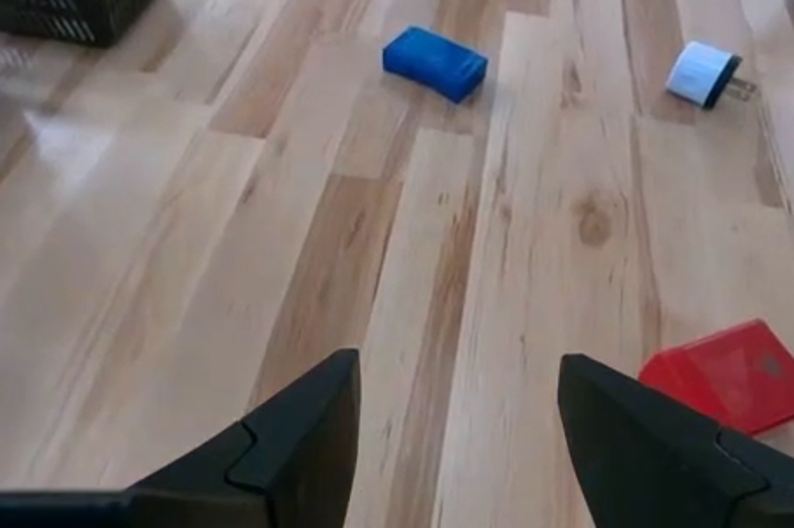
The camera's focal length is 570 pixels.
Would cropping away the left half of the photo leave the red block at column 737, row 375 in it? -> yes
If the red block at column 737, row 375 is to end up where the blue block at column 436, row 60 is now, must it go right or left in the camera view? -> left
Once the picture is rotated 180 degrees, which would have the smaller top-origin y pixel value, the blue block at column 436, row 60 or the red block at column 737, row 375? -> the red block
Which fits the blank to make this false, farther from or closer to: 'the blue block at column 436, row 60 is ___ the camera than the red block at column 737, row 375'? -> closer to
